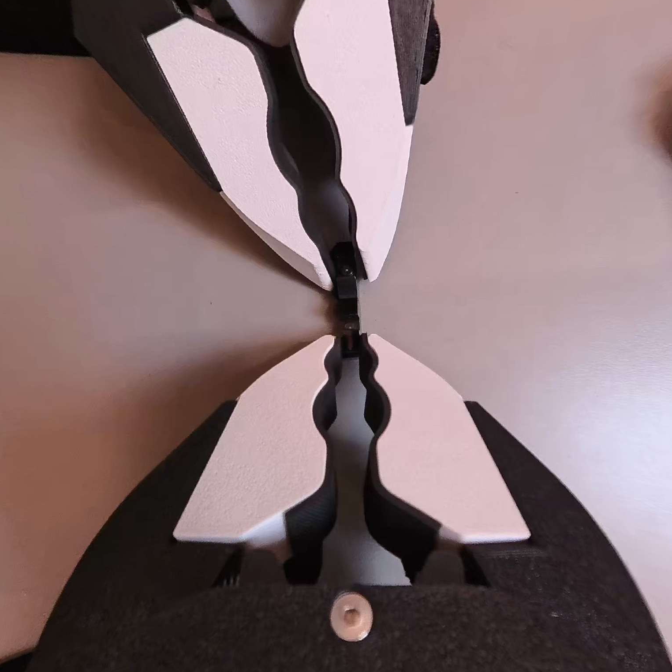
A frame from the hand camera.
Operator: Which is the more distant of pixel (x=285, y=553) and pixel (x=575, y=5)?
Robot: Pixel (x=575, y=5).
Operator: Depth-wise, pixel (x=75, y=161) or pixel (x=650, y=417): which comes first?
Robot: Pixel (x=650, y=417).
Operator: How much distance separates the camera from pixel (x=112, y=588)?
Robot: Approx. 54 mm.
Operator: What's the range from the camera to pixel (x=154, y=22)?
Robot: Approx. 107 mm.
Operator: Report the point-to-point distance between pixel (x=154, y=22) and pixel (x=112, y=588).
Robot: Approx. 134 mm.
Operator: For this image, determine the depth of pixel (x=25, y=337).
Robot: Approx. 184 mm.
